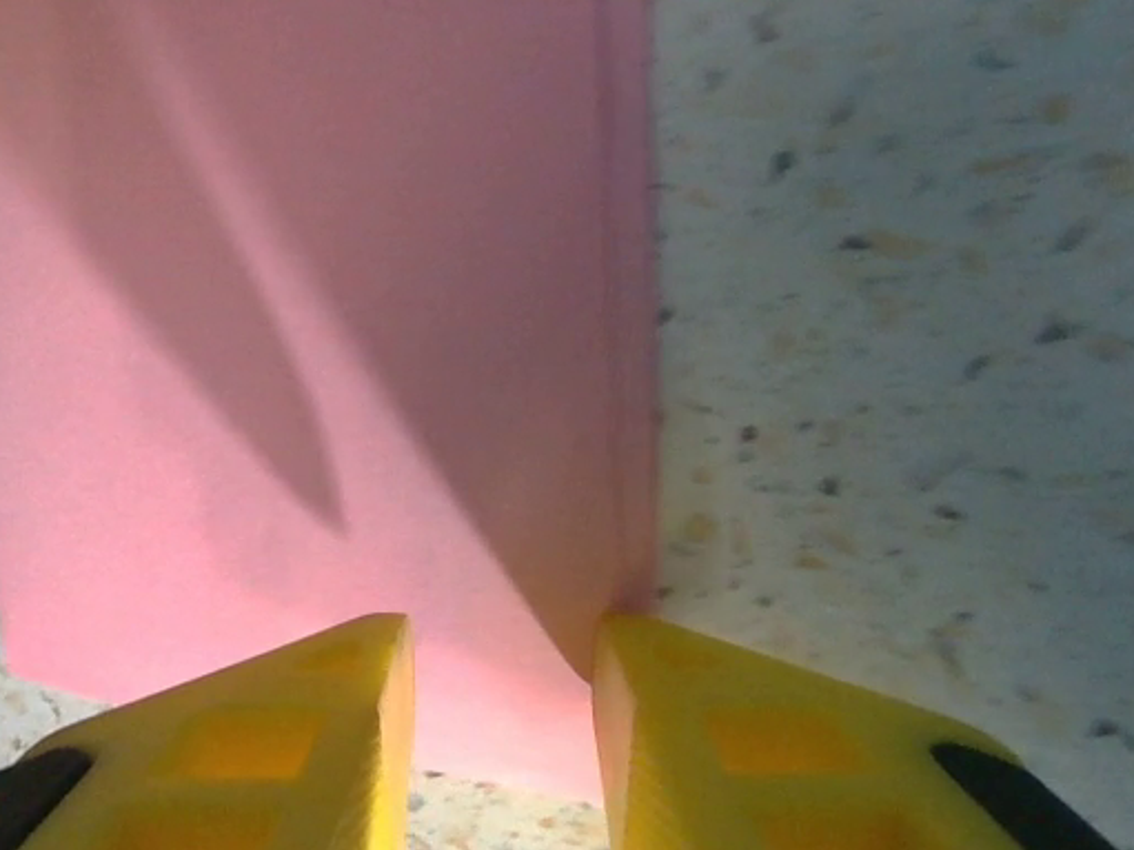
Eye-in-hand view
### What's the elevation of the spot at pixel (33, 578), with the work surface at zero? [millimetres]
It's 0 millimetres up.

